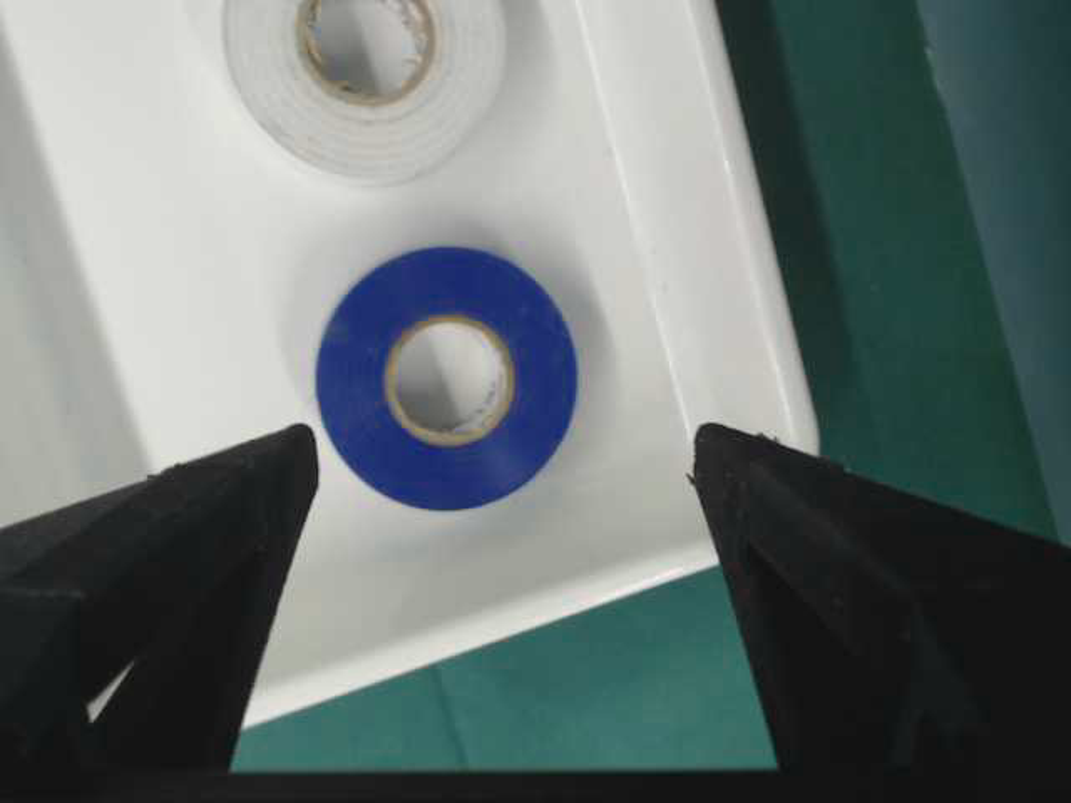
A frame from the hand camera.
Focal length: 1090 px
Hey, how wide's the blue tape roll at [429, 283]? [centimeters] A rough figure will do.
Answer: 7
